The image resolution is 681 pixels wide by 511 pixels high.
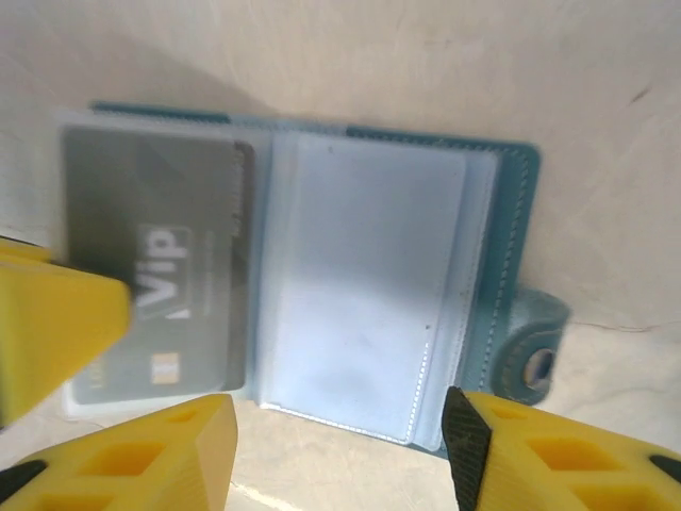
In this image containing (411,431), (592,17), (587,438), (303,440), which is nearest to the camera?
(587,438)

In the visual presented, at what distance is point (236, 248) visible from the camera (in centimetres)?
14.0

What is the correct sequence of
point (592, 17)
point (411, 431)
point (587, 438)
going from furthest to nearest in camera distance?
point (411, 431) → point (592, 17) → point (587, 438)

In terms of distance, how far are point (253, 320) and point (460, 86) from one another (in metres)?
0.100

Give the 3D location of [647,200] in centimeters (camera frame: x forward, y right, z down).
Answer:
(11.4, 8.6, -1.6)

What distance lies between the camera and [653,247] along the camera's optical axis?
0.116m

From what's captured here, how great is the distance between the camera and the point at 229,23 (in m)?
0.140

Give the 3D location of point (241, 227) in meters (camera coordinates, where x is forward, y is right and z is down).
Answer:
(0.140, -0.032, -0.010)

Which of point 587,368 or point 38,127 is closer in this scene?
point 587,368

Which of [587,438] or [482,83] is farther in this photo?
[482,83]

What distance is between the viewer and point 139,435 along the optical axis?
0.231 feet

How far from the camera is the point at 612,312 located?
121mm

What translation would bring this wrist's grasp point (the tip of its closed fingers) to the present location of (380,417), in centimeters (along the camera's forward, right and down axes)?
(4.2, 1.3, 1.7)

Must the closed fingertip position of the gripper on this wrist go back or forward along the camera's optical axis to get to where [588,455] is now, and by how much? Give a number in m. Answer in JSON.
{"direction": "back", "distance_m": 0.027}

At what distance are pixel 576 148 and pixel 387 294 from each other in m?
0.068

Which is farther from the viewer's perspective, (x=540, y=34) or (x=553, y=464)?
(x=540, y=34)

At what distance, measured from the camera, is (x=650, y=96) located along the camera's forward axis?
0.360 ft

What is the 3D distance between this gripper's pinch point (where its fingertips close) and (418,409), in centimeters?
4.6

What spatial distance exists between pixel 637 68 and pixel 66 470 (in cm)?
15.2

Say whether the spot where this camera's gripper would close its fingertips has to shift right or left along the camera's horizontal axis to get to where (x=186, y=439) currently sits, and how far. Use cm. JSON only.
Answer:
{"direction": "left", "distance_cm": 2.6}

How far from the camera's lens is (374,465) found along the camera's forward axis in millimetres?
153

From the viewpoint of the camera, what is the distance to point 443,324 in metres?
0.123

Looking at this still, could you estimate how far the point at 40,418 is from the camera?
20.1 centimetres

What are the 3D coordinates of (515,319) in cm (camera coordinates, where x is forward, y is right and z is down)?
(12.5, 5.4, 1.9)

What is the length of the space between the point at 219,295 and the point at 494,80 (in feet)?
0.358

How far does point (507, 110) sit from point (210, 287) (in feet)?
0.355

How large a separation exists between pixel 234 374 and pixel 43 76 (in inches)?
5.55
